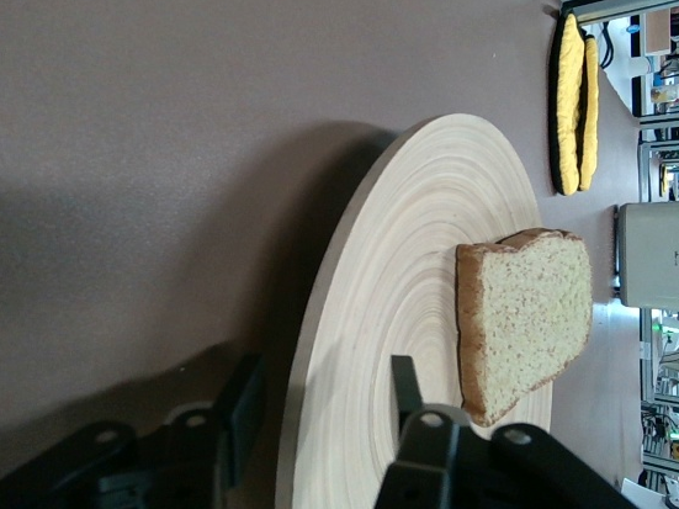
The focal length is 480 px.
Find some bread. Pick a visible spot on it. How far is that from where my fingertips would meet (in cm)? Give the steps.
Where the fingertips would meet: pixel (326, 399), depth ≈ 16.4 cm
Bread: pixel (523, 286), depth ≈ 32.1 cm
Forward = object depth - fingertip depth = 32.1 - 16.4 = 15.7 cm
Right of the fingertips ≈ 12.3 cm
Down from the fingertips ≈ -1.6 cm
Distance = √(forward² + right² + down²) = √(15.7² + 12.3² + (-1.6)²) = 20.0 cm
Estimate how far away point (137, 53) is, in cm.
15.1
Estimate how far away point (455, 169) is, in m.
0.27
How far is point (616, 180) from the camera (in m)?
1.17
